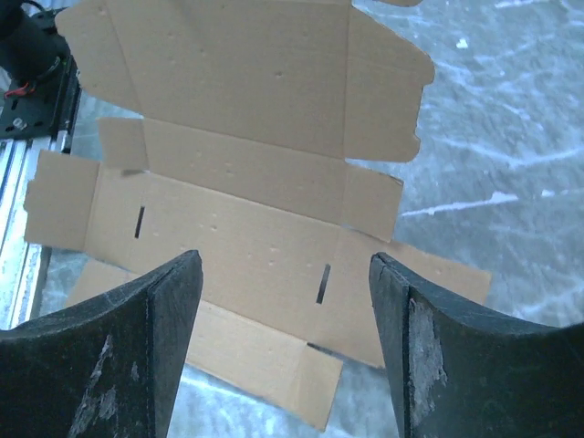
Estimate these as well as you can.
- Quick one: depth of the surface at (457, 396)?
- 6.8 centimeters
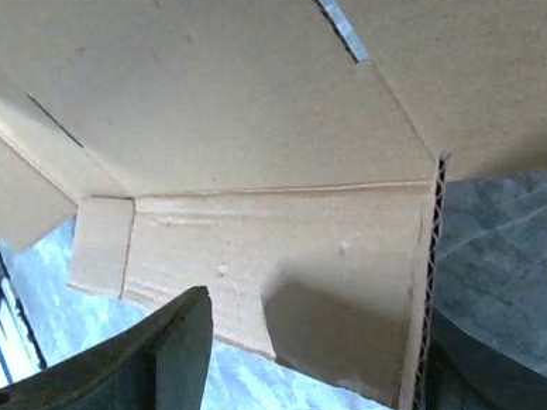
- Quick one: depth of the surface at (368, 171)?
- 12.4 centimeters
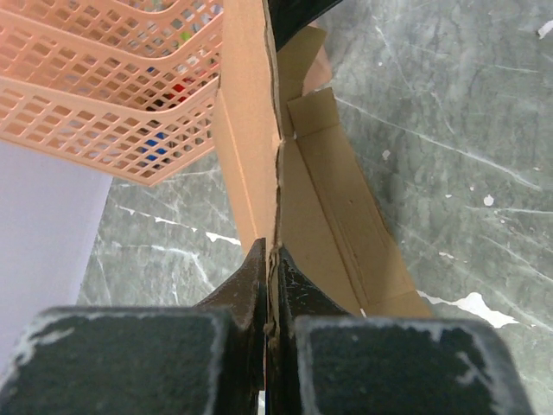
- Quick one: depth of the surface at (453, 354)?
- 3.7 centimeters
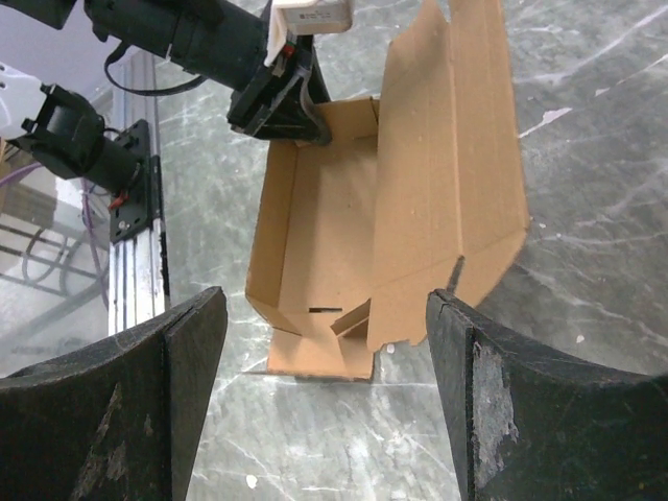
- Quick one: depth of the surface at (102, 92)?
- 72.9 centimeters
